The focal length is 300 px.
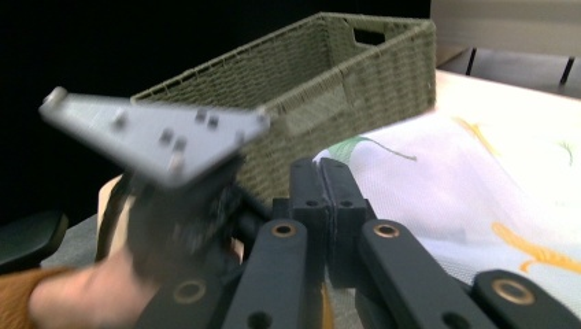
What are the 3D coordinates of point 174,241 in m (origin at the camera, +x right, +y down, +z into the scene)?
(-0.056, 0.038, 0.143)

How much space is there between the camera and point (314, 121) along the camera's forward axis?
347 millimetres

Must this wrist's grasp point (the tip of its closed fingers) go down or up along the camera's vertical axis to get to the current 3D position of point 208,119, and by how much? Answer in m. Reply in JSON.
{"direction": "up", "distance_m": 0.026}

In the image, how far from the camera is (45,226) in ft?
1.22

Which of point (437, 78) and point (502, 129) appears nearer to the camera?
point (502, 129)

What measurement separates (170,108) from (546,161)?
1.182ft

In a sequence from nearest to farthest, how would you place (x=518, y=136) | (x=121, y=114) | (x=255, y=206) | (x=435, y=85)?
(x=121, y=114), (x=255, y=206), (x=518, y=136), (x=435, y=85)

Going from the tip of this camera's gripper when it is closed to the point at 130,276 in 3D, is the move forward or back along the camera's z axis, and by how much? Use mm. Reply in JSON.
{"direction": "forward", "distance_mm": 48}

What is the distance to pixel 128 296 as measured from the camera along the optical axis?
0.525ft

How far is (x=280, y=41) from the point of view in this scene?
0.54 metres

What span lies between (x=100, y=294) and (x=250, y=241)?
0.312 feet

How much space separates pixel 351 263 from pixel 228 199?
0.337ft

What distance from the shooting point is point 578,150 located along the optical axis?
308mm

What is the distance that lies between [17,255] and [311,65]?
1.734 feet

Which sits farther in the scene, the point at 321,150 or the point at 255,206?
the point at 321,150

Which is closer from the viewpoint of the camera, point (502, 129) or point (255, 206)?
point (255, 206)

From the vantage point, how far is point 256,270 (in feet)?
0.18

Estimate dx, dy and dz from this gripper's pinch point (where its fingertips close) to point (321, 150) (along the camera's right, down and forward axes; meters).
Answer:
(0.030, -0.024, 0.256)

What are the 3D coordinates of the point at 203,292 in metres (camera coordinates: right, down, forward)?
(-0.016, 0.023, 0.054)

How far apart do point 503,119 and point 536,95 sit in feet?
0.24

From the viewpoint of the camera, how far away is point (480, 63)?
174.2cm

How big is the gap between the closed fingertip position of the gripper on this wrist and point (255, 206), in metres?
0.07

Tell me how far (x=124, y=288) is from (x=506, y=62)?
6.870 feet

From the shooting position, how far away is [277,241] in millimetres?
66

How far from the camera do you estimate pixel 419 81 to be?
40.2cm

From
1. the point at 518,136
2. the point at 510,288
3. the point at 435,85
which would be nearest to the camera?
the point at 510,288

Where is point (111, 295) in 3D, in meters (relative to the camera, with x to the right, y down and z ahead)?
(-0.102, 0.075, 0.168)
